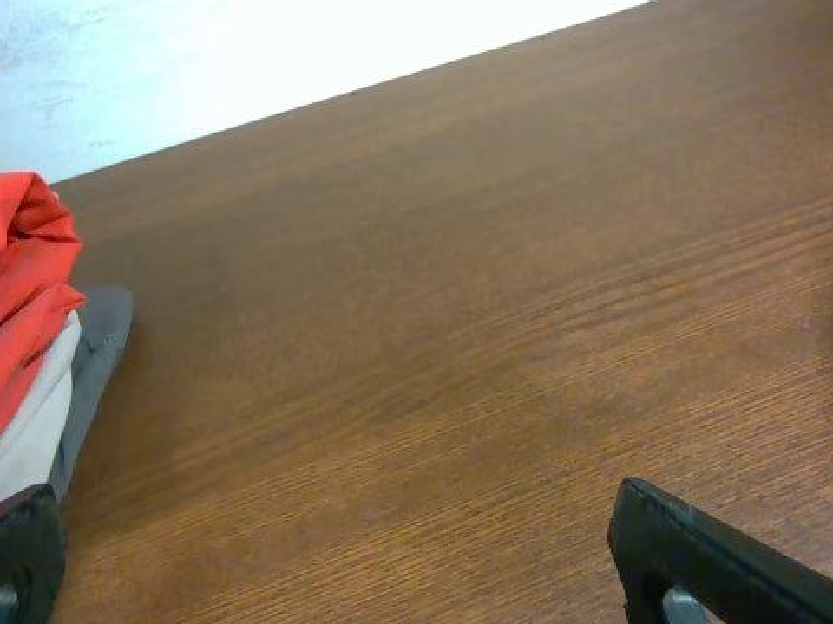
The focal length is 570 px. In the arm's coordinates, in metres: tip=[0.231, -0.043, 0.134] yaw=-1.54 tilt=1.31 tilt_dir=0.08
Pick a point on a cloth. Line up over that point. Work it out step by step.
Cloth: at (14, 461)
Where the gripper would land: below the picture
Error right in the picture ≈ -0.158 m
Error up in the picture ≈ 0.089 m
Picture right, in the arm's axes = (cos(yaw), sin(yaw)) = (cos(-1.54), sin(-1.54)) = (0.031, -1.000)
Picture up, in the arm's axes = (-sin(yaw), cos(yaw)) = (1.000, 0.031)
Move = error right × picture right + error up × picture up = -0.158 × (0.031, -1.000) + 0.089 × (1.000, 0.031) = (0.084, 0.161) m
Target = tip + move = (0.231, -0.043) + (0.084, 0.161) = (0.315, 0.118) m
Length of the move = √(0.084² + 0.161²) = 0.182 m
Already lined up (within 0.02 m)? 0.182 ≥ 0.02, so no
